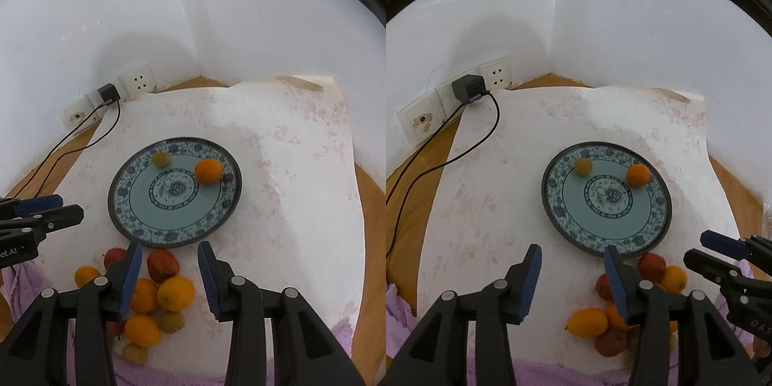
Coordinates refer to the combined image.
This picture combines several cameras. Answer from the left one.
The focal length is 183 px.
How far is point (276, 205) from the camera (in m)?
0.194
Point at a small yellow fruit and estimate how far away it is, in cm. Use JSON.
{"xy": [160, 158], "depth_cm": 25.6}
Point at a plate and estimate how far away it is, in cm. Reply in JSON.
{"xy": [123, 205], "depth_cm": 24.1}
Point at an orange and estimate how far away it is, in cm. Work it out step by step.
Position in the image: (208, 171)
Endpoints: (195, 175), (223, 168)
Size in the image = sqrt((223 - 195)^2 + (175 - 168)^2) = 29 px
True size ≈ 3.6 cm
Distance = focal length * true size / size in the image = 183 * 3.6 / 29 = 22.7 cm
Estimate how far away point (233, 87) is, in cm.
34.1
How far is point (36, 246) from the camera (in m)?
0.092
